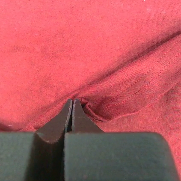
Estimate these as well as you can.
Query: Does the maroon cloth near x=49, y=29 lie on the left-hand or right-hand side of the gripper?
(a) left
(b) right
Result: (a)
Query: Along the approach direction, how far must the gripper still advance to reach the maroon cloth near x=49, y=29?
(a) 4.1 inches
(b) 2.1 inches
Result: (b)
